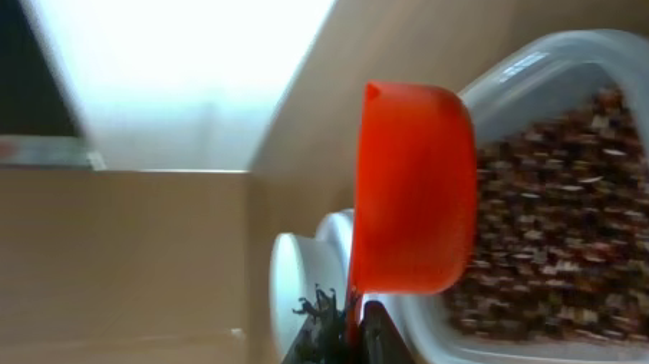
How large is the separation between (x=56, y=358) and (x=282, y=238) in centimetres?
87.7

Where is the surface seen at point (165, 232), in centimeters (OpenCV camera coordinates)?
(-39.2, 12.5, 120.2)

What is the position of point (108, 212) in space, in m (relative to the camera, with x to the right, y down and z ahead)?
(-0.521, 0.073, 1.173)

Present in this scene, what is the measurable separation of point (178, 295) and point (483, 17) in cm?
106.8

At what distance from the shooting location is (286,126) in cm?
84.3

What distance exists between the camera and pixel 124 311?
44.88 inches

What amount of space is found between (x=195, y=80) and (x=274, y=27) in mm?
208

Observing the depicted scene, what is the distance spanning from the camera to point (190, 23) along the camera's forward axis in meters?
0.65

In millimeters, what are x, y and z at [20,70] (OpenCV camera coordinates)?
(-777, -288, 1230)

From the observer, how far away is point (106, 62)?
74.3 cm

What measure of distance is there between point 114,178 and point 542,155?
1.17m

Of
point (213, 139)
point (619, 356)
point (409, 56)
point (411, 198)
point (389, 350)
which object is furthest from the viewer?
point (213, 139)

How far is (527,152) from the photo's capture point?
0.658 ft

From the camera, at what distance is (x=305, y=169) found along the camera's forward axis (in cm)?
71.8

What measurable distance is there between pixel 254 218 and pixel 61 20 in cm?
60.8

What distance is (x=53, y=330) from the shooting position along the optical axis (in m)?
1.09

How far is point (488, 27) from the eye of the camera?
0.29m

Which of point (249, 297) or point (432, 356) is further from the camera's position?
point (249, 297)

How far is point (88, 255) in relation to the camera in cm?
114.3

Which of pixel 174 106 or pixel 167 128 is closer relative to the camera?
pixel 174 106

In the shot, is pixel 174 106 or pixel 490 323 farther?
pixel 174 106

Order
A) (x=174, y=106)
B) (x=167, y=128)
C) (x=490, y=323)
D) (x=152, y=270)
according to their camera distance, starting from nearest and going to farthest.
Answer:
(x=490, y=323)
(x=174, y=106)
(x=167, y=128)
(x=152, y=270)

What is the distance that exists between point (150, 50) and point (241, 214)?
2.046ft
